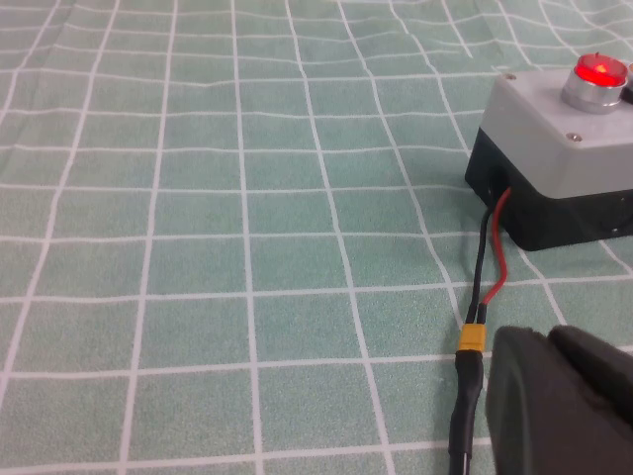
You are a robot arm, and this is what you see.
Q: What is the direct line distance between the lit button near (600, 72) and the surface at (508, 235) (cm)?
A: 9.0 centimeters
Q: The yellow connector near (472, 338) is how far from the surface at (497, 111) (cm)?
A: 12.7 centimeters
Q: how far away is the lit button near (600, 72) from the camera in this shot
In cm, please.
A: 28.8 centimeters
